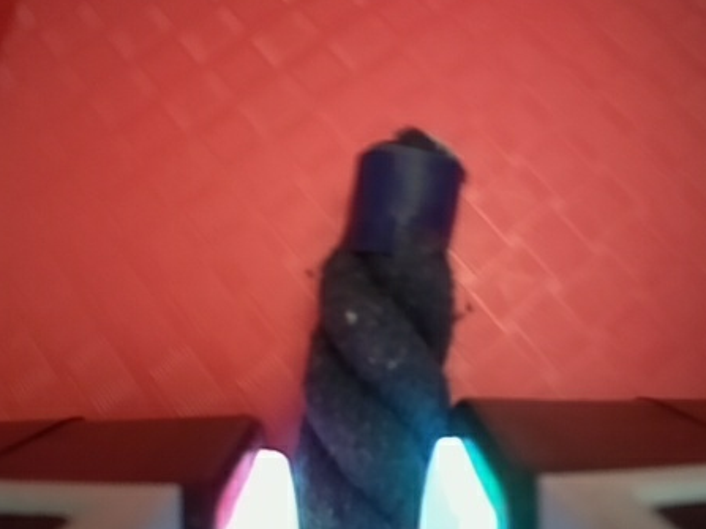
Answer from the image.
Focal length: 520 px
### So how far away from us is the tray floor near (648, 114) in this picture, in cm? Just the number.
7.9

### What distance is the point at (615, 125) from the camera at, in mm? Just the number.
79

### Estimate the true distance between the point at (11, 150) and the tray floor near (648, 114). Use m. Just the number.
0.099

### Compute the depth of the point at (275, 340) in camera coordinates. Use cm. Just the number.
7.3

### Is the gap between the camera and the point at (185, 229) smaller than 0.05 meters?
no

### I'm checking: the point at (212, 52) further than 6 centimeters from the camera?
yes

